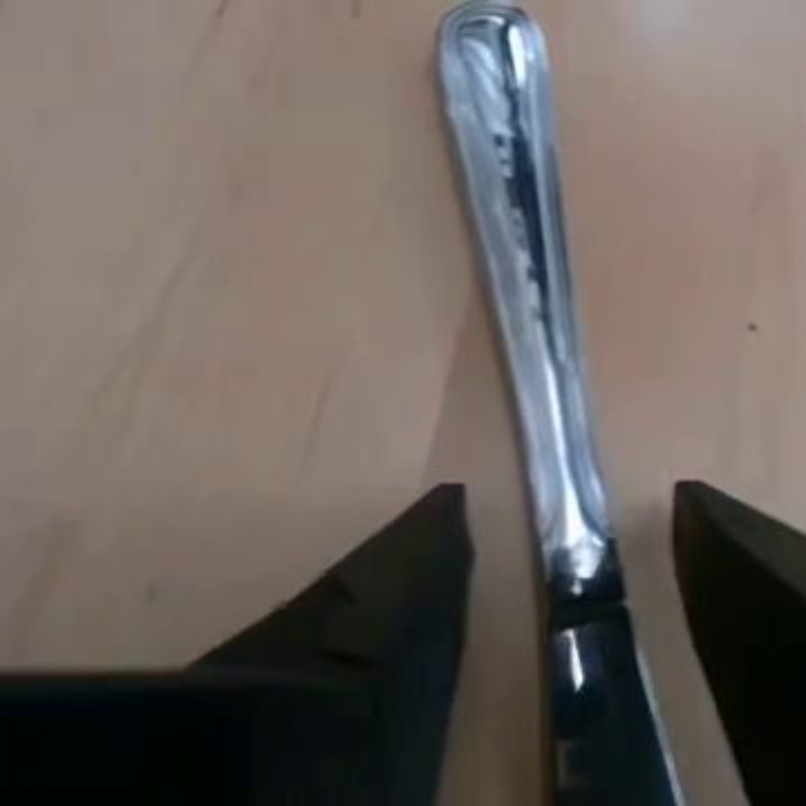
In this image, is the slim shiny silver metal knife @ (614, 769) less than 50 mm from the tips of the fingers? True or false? true
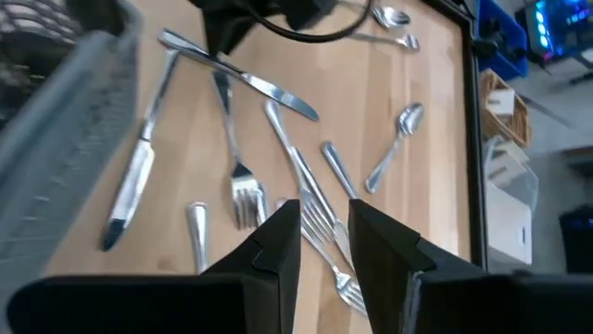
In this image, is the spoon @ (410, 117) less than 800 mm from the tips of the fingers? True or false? true
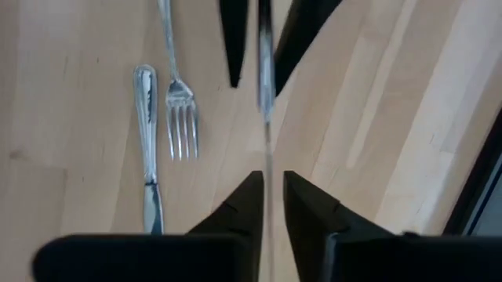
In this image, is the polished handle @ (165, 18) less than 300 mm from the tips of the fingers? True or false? true
